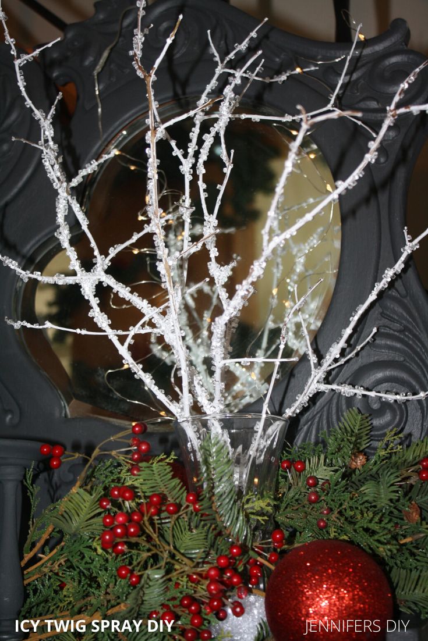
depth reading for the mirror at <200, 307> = 1320 mm
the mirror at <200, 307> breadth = 482 mm
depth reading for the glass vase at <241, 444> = 1053 mm
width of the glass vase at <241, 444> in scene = 112 mm
